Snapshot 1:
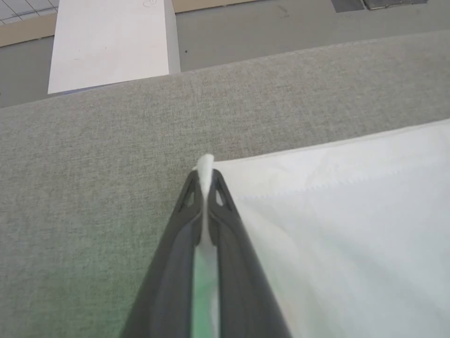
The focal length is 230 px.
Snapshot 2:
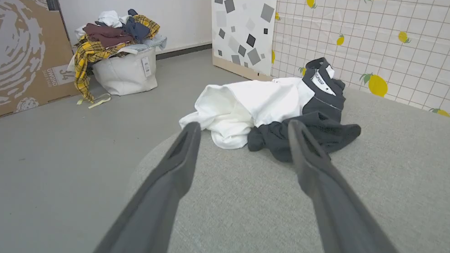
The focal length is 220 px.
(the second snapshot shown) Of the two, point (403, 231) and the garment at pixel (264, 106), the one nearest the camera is point (403, 231).
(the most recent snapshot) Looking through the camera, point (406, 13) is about 720 millimetres away.
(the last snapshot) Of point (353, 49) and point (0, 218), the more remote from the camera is point (353, 49).
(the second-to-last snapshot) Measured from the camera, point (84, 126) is 117 millimetres away.
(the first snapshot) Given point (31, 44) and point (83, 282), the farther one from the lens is point (31, 44).
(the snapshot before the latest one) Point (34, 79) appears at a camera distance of 514 millimetres.
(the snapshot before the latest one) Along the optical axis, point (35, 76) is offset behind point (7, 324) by 427 millimetres.
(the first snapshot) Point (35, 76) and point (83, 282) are 659 millimetres apart.
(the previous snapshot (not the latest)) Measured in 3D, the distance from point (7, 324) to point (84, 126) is 99 millimetres.
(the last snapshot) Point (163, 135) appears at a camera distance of 987 millimetres.
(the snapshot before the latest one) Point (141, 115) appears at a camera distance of 119 millimetres.
